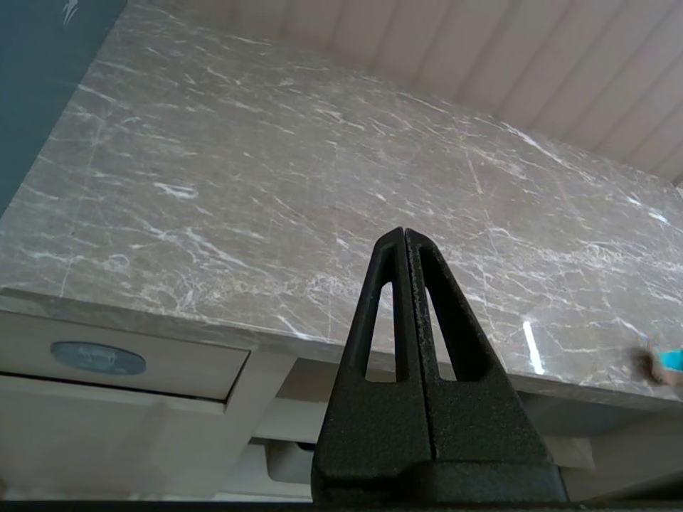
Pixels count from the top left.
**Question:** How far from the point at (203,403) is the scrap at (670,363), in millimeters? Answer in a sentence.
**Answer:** The vector from the scrap at (670,363) to the point at (203,403) has a length of 608 mm.

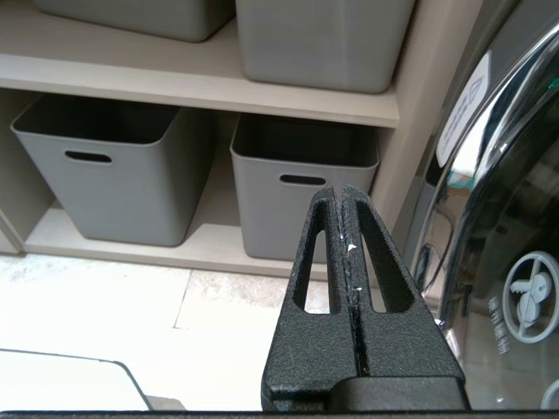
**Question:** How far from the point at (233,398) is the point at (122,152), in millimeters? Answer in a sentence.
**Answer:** The vector from the point at (122,152) to the point at (233,398) has a length of 472 mm.

